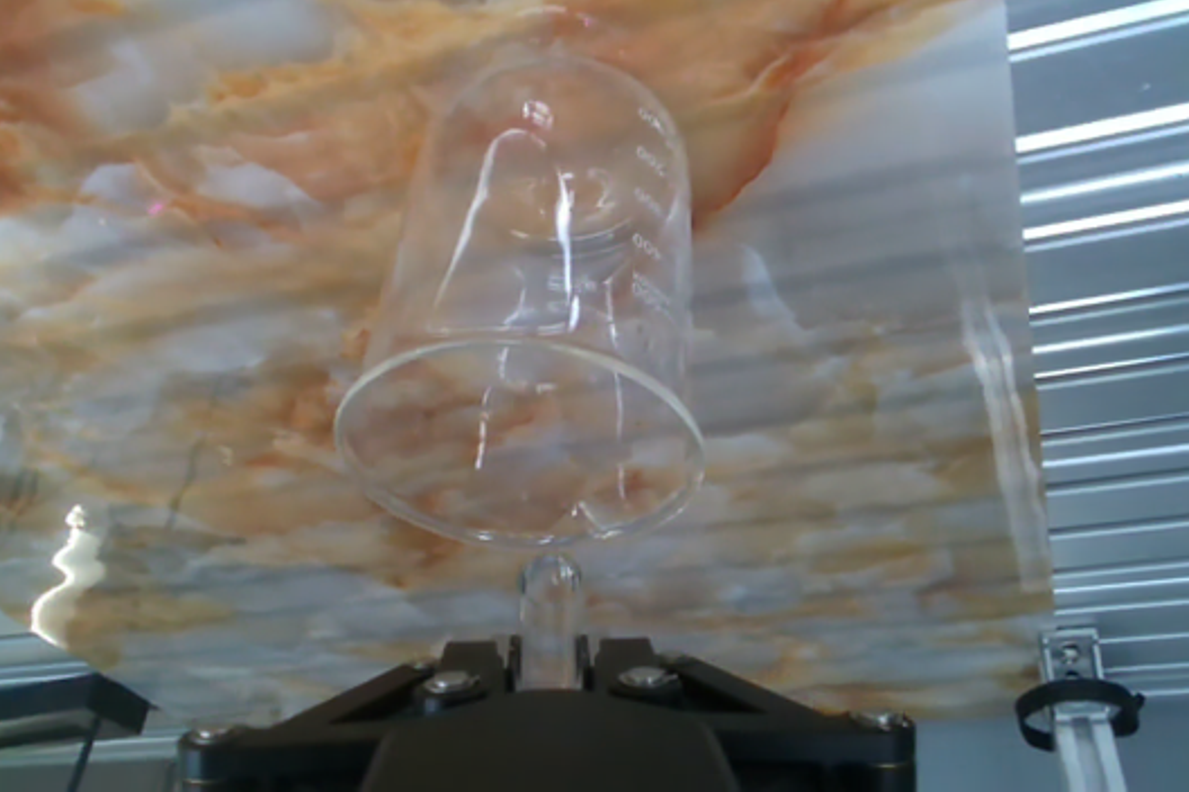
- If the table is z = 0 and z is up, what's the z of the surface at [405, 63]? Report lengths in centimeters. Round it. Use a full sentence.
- The surface at [405, 63] is 0cm above the table.
